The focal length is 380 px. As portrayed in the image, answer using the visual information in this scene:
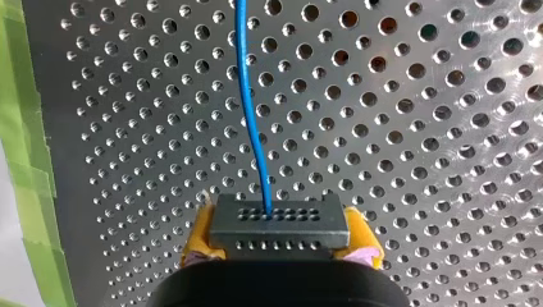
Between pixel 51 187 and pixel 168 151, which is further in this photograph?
pixel 51 187

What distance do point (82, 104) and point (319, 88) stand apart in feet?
0.546

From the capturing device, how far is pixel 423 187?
239 millimetres

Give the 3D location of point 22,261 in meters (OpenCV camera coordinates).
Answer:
(-0.255, 0.099, 0.393)

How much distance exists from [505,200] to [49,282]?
0.418 m

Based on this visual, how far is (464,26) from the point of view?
0.189 metres

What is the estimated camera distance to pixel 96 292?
15.27 inches

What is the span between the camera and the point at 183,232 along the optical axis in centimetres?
31.2

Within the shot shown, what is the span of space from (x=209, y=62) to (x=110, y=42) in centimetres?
6.5

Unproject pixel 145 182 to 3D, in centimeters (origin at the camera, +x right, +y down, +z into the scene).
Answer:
(-9.7, 1.4, 29.4)

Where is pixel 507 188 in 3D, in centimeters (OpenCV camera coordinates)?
(13.7, 1.4, 22.7)

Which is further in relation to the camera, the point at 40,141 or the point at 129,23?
the point at 40,141

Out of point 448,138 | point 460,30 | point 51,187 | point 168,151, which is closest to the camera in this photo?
point 460,30

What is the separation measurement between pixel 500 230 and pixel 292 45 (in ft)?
0.565

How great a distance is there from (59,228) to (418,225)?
30.3 cm

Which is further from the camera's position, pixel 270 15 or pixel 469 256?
pixel 469 256

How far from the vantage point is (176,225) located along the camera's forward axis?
1.019ft

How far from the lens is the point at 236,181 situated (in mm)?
273

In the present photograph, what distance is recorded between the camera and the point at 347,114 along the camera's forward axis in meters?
0.229

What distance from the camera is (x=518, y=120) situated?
0.677ft

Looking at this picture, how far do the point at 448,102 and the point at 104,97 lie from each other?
0.216m

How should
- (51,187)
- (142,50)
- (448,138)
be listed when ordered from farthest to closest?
(51,187)
(142,50)
(448,138)

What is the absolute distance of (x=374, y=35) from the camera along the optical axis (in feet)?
0.659
